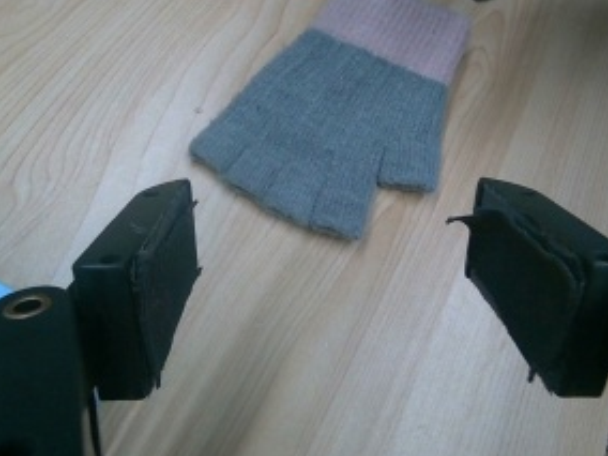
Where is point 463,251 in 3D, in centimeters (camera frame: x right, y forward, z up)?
(7.7, 22.4, -1.1)

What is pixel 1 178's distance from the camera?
0.21m

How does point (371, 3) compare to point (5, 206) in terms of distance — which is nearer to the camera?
point (5, 206)

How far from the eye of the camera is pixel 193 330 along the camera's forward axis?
19.5 cm

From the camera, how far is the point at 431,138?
0.786ft

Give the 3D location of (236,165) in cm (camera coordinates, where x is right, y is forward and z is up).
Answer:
(-3.2, 22.2, 3.0)

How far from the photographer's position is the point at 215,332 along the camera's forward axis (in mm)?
196

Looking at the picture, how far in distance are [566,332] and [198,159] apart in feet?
0.61

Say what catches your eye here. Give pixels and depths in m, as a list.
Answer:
- glove (330, 135): 0.233 m

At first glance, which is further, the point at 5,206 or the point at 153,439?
the point at 5,206

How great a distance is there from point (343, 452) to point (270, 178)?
12.2cm

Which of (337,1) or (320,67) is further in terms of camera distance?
(337,1)

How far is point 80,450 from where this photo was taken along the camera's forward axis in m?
0.05

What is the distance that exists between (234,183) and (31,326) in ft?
0.52

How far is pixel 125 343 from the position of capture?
0.247 feet

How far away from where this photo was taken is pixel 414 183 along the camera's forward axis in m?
0.23

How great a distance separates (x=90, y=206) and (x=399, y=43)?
0.605ft

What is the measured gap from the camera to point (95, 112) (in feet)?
0.76
